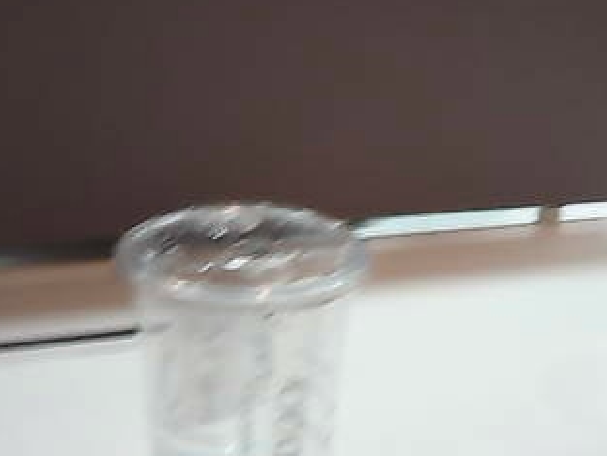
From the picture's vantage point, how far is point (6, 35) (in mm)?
622

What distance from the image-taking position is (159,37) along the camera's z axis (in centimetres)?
65.4

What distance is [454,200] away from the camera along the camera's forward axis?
791mm

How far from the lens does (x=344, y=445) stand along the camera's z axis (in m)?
0.48

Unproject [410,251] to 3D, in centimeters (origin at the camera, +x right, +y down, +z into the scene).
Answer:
(9.3, 2.0, 76.6)

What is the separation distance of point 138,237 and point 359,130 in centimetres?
41.3

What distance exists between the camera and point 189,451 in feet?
1.12

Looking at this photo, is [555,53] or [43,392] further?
[555,53]

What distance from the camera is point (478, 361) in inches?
22.69

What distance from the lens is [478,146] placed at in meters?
0.78

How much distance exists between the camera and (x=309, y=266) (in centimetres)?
32.7

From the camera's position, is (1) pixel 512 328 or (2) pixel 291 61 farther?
(2) pixel 291 61

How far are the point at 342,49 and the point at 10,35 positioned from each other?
0.817 ft

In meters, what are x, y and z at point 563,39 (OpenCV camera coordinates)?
(0.231, -0.167, 0.762)

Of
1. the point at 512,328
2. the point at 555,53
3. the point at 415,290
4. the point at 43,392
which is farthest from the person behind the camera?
the point at 555,53

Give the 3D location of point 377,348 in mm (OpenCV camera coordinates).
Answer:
(49, 80, 591)

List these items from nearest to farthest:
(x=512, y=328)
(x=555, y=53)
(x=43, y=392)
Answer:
(x=43, y=392), (x=512, y=328), (x=555, y=53)

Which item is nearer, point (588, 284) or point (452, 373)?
point (452, 373)

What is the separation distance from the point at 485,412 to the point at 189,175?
12.18 inches

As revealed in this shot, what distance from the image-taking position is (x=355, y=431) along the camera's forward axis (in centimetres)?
49.5

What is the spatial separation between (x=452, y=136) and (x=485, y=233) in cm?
10.5

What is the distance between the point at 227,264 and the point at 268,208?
0.183 ft

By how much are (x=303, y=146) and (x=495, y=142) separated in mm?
182
